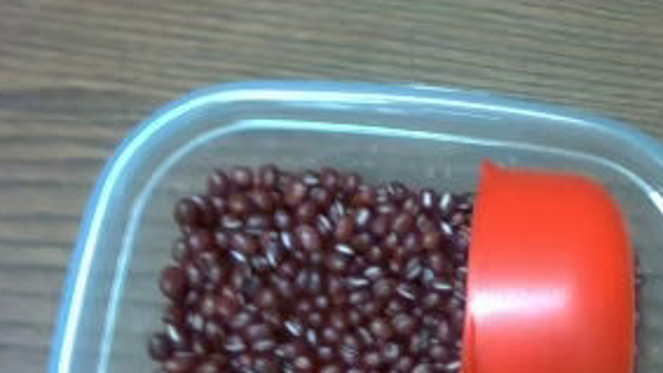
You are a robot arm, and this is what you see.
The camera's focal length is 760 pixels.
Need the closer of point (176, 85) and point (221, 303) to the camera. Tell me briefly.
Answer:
Point (221, 303) is closer.
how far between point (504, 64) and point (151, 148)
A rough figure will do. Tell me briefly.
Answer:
That's roughly 14 cm.
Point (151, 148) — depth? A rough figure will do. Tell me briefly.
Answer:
Somewhere near 20 cm.
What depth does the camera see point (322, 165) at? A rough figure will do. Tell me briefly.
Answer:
Its depth is about 22 cm.
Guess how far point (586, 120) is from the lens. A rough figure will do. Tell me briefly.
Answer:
Close to 19 cm.
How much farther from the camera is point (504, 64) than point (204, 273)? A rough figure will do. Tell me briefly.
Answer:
Close to 6 cm.
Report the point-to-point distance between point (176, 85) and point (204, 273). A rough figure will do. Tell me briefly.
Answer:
It comes to 10 cm.
